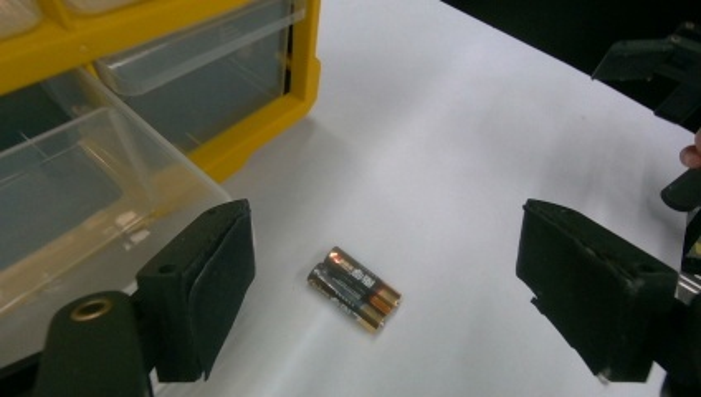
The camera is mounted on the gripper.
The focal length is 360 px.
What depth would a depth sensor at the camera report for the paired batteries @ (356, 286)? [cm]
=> 20.6
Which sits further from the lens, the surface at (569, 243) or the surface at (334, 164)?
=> surface at (334, 164)
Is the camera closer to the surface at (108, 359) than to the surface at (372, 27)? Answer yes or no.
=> Yes.
